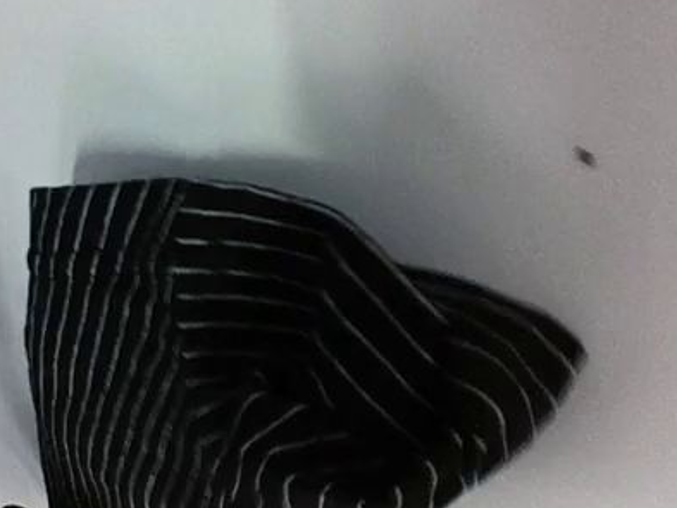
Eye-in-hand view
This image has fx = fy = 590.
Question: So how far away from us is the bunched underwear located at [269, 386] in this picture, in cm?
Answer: 9.3 centimeters.

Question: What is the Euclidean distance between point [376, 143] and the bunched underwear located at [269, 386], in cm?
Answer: 4.2 centimeters.

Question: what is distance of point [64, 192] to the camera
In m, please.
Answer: 0.115 meters.

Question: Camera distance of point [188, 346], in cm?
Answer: 9.7 centimeters.

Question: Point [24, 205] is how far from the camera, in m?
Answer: 0.140 meters.

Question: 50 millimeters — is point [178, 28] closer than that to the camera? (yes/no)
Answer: No.

